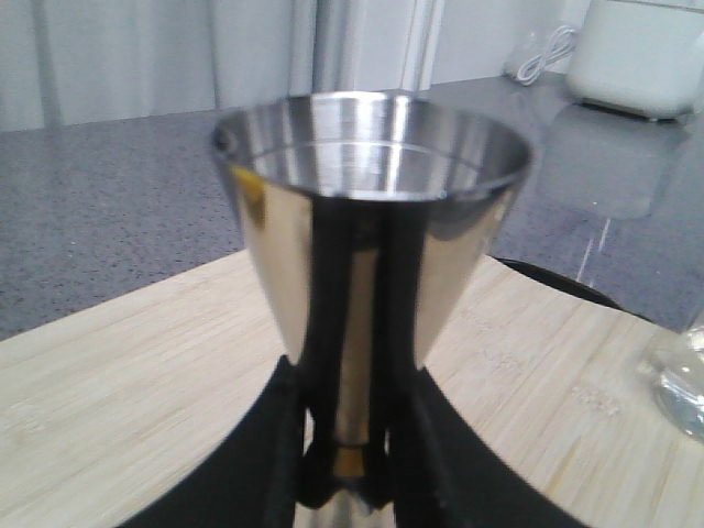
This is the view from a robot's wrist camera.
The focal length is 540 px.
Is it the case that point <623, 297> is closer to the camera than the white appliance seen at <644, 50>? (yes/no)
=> yes
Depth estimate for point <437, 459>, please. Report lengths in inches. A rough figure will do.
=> around 3 inches
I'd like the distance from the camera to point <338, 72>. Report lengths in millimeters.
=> around 779 millimeters
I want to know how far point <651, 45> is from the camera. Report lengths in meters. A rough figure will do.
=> around 0.82 meters
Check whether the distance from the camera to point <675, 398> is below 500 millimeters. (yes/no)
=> yes
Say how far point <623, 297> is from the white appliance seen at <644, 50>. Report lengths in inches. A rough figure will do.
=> around 25 inches
